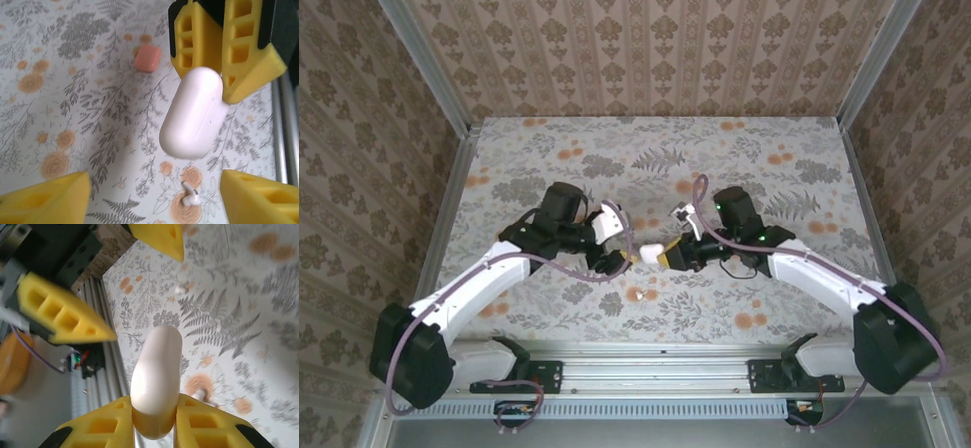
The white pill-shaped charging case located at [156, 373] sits 7 cm from the camera.
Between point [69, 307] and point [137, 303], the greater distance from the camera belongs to point [137, 303].
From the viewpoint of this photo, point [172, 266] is 40 cm away.
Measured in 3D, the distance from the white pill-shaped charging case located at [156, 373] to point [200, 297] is 27 cm.
